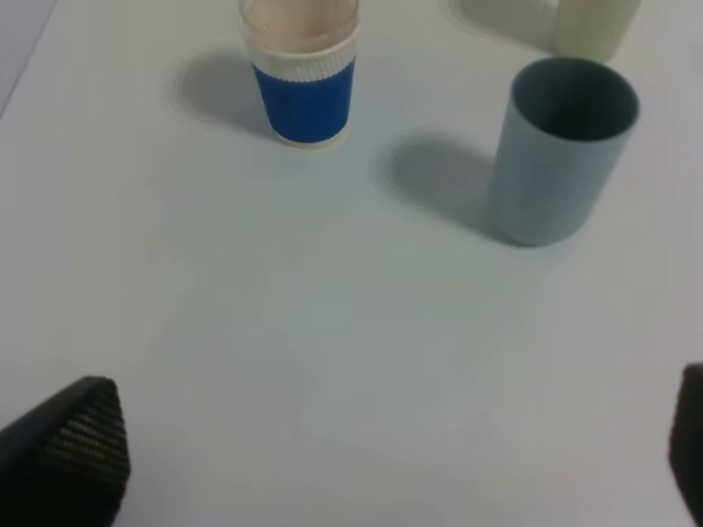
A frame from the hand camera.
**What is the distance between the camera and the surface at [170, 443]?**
The estimated depth of the surface at [170, 443] from the camera is 0.339m.

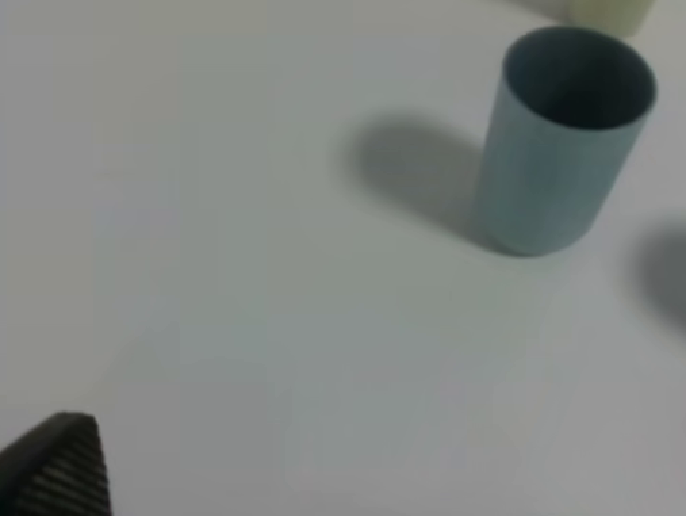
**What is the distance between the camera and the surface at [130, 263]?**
The estimated depth of the surface at [130, 263] from the camera is 0.404m.

